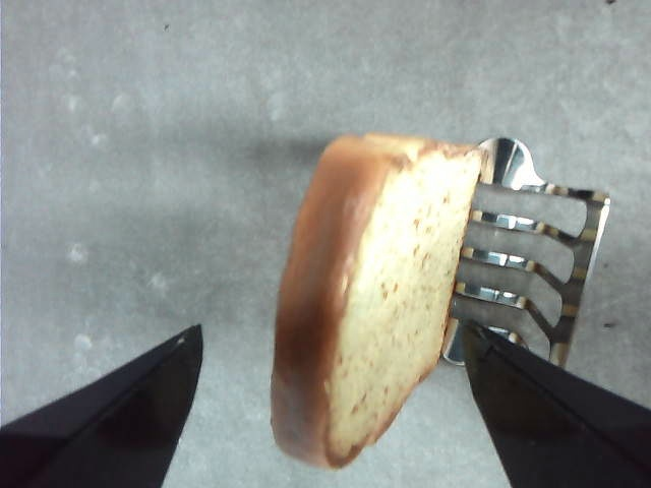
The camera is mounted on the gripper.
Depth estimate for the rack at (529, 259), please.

about 230 mm

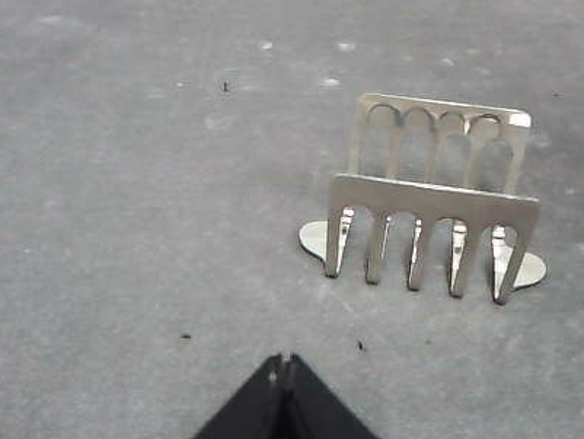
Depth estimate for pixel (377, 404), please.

about 242 mm

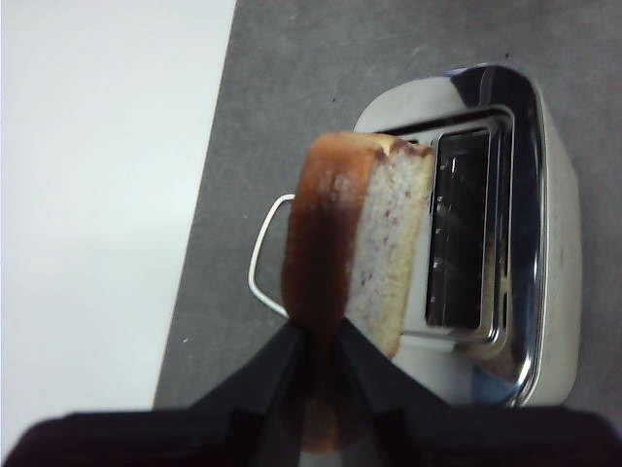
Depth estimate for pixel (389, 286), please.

about 141 mm

